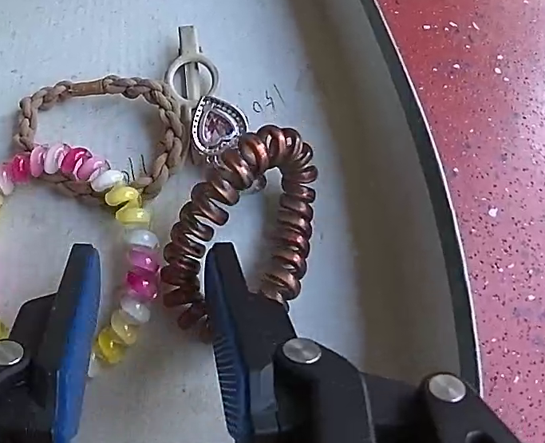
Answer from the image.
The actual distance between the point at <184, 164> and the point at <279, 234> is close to 0.039 metres.
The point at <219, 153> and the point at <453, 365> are 0.084 metres apart.
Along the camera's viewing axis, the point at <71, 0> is 0.179 metres out.
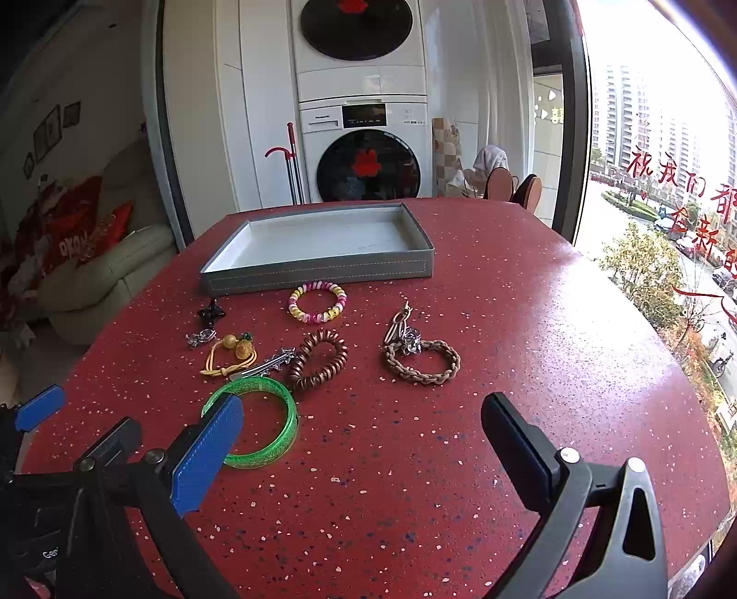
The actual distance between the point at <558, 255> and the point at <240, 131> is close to 1.288 metres.
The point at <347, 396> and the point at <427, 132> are 1.306 metres apart.
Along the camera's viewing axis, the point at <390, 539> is 0.119 metres out.
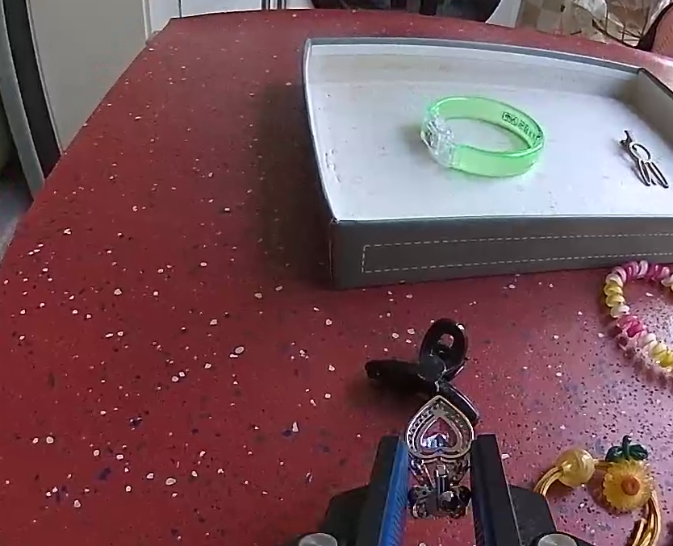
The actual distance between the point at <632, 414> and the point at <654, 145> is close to 0.245 metres.
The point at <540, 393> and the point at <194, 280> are 0.153 metres apart.
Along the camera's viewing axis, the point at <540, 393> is 0.173 metres out.
